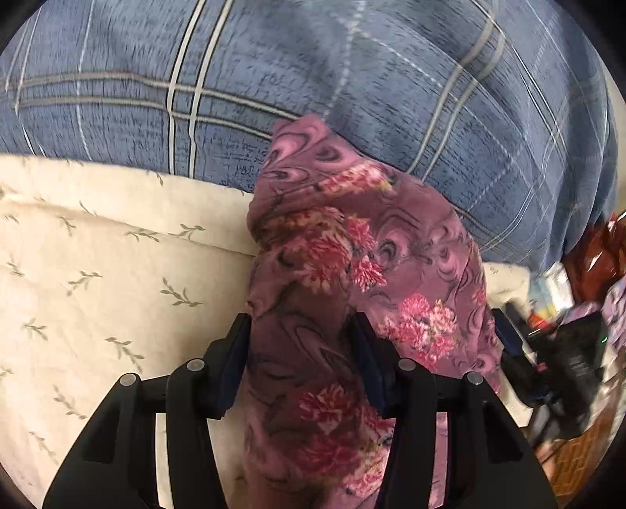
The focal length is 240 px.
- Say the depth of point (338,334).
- 10.4 centimeters
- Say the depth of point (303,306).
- 10.4 centimeters
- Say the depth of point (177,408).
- 5.3 centimeters
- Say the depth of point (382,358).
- 8.2 centimeters
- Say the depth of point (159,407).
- 6.0 centimeters
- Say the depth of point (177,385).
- 6.2 centimeters
